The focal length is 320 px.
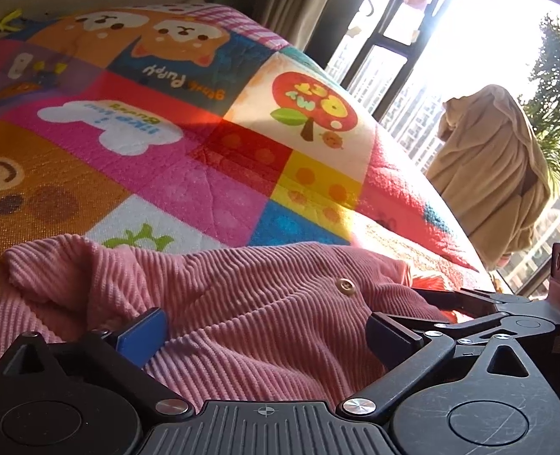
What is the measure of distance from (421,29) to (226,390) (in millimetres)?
3121

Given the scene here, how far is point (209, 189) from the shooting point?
0.937 ft

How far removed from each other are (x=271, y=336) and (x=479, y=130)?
1.024 meters

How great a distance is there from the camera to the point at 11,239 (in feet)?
0.453

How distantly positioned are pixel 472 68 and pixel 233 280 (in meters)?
2.764

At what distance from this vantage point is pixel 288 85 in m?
0.430

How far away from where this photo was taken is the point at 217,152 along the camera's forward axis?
13.88 inches

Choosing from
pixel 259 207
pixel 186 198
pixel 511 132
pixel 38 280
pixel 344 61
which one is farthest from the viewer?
pixel 344 61

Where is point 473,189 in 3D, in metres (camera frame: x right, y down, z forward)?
(0.616, -0.126, 0.876)

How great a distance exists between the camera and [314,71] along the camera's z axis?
496 mm

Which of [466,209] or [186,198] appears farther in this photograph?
[466,209]

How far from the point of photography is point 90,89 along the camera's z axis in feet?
1.119

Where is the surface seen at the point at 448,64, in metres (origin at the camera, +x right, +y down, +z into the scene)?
(1.445, -1.386, 2.181)

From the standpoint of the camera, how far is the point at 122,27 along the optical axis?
0.390 m

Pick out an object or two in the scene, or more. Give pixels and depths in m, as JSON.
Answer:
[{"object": "pink ribbed garment", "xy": [243, 297], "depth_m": 0.148}, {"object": "beige cloth", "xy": [494, 169], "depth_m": 0.828}, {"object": "small round button", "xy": [345, 286], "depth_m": 0.177}, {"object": "colourful patchwork blanket", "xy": [178, 169], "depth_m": 0.286}]

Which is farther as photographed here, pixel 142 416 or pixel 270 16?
pixel 270 16

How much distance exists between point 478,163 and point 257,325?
0.998 m

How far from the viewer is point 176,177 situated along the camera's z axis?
0.273m
